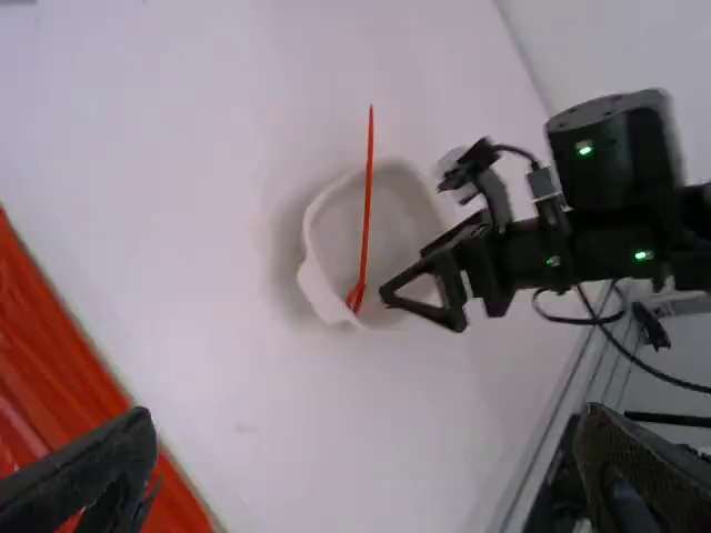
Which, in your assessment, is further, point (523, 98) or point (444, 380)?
point (523, 98)

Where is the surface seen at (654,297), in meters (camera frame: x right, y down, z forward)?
(0.580, 0.052, 0.860)

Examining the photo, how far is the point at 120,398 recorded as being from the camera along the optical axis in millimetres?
284

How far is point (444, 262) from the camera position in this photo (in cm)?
31.9

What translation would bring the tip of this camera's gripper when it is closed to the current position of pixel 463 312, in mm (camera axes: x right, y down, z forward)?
(74, -3, 235)

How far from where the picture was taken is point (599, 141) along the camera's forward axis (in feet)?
0.849

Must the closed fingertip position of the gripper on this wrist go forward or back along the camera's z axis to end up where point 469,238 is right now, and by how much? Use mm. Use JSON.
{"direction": "forward", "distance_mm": 232}

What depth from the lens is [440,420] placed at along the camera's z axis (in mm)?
481

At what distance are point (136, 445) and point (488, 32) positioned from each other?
34.37 inches

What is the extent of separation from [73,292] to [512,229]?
0.319 m

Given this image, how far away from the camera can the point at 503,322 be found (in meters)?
0.602

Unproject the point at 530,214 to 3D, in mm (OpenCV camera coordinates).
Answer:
(275, -93, 719)

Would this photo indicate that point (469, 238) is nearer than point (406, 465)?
Yes

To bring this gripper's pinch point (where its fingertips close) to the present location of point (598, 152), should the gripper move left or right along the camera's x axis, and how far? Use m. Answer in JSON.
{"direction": "right", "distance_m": 0.141}

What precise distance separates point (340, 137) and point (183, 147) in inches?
6.97

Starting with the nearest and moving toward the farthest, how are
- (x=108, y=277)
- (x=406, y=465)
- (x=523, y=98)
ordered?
(x=108, y=277), (x=406, y=465), (x=523, y=98)

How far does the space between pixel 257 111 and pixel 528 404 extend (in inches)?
19.88

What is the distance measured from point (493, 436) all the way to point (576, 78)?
26.93 inches

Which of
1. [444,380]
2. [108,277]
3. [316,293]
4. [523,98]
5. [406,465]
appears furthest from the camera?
[523,98]

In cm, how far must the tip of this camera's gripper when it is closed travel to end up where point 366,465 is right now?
34.4

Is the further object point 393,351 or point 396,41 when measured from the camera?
point 396,41

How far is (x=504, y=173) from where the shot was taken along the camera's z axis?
2.285ft

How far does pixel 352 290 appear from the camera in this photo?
1.437 ft

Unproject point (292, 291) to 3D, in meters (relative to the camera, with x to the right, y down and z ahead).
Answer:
(-0.066, 0.019, 0.397)

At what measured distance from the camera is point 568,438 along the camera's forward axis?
570 millimetres

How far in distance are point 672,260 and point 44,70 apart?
1.461ft

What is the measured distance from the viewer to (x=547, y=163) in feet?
2.651
